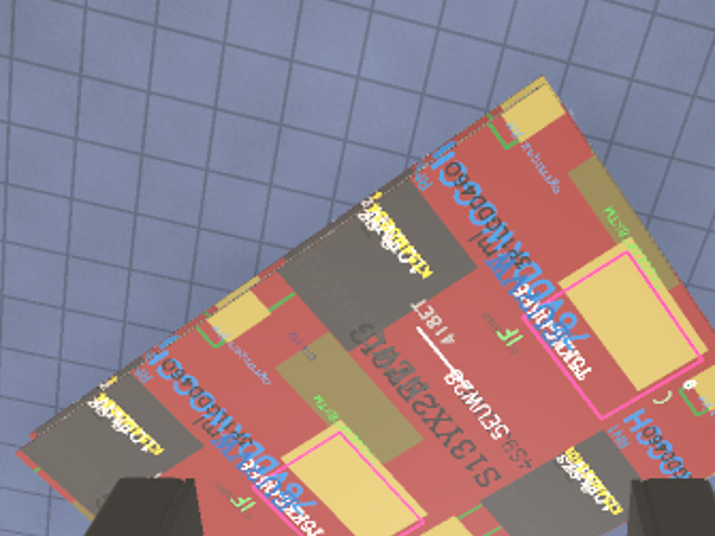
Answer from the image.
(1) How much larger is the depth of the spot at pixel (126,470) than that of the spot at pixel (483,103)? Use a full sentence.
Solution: The camera's distance to the spot at pixel (126,470) is greater than its distance to the spot at pixel (483,103) by 4.2 centimeters.
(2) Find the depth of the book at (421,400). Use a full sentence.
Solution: From the lens, the book at (421,400) is about 24.3 centimeters away.
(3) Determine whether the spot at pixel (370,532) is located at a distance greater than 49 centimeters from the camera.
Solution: No
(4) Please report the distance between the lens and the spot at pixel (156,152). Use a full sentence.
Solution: Seen from the camera, the spot at pixel (156,152) lies at a depth of 23.4 centimeters.
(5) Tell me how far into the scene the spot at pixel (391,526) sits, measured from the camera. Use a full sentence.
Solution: The camera sees the spot at pixel (391,526) at a depth of 26.1 centimeters.
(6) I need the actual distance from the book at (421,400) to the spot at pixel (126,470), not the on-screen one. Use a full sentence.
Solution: From the book at (421,400) to the spot at pixel (126,470) it is 8.4 centimeters.
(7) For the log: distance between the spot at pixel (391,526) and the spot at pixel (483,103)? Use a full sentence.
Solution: In the real scene, the spot at pixel (391,526) and the spot at pixel (483,103) are separated by 12.2 centimeters, point to point.
